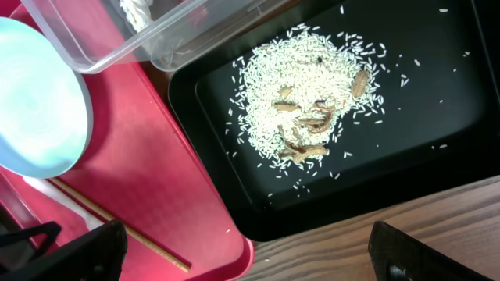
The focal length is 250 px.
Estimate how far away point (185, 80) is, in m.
0.24
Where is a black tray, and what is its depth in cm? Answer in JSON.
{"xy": [396, 172], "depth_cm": 24.6}
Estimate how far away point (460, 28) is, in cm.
20.4
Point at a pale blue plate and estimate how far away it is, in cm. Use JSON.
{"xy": [45, 105], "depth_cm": 30.0}
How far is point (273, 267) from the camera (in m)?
0.30
